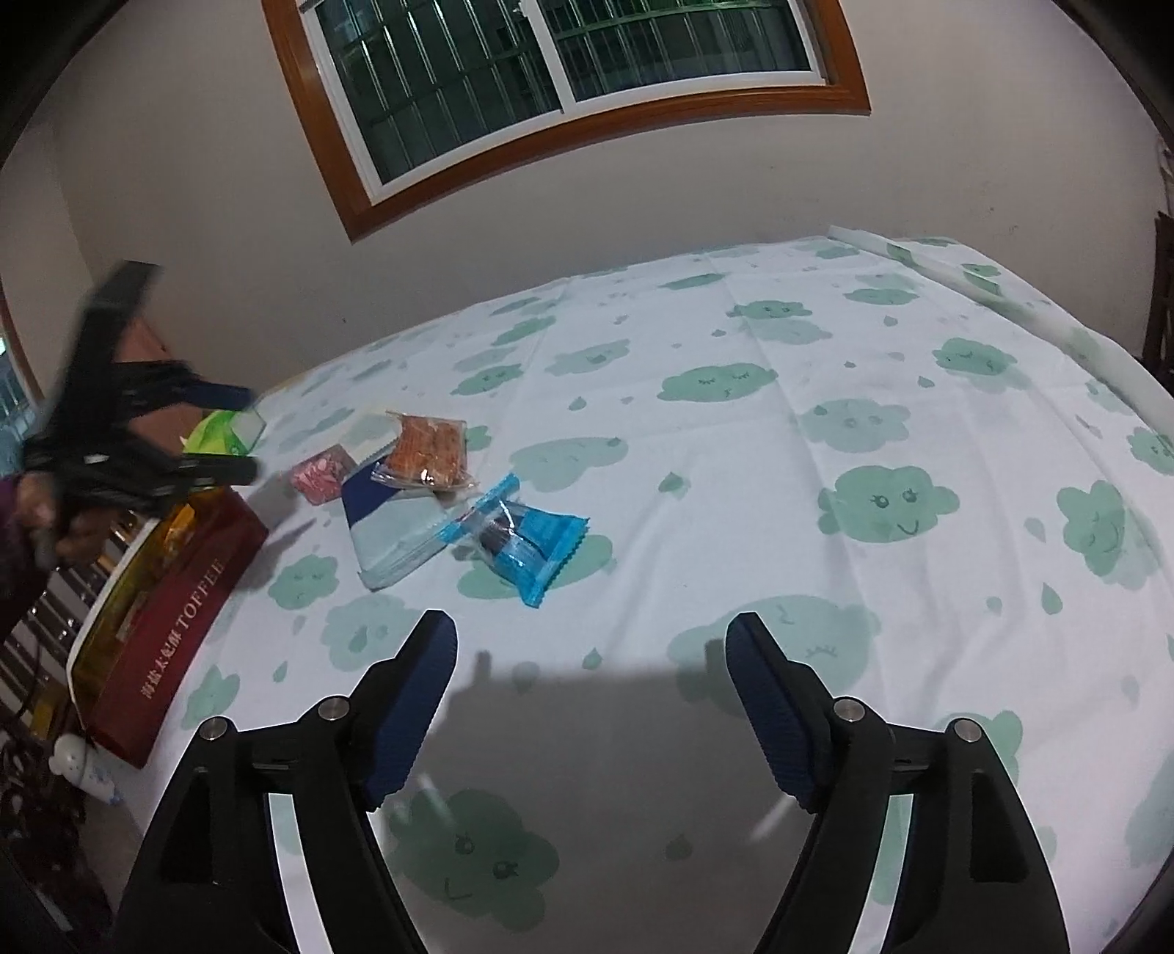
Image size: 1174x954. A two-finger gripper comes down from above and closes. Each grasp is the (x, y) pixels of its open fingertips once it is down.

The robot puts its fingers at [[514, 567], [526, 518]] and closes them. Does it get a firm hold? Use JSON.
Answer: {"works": false, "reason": "too_narrow"}

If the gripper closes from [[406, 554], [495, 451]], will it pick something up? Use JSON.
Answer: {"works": false, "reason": "misses"}

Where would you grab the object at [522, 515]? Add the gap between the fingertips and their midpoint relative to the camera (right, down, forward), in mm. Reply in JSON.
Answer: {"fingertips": [[510, 615], [526, 487]], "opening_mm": 77, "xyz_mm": [-31, 21, 199]}

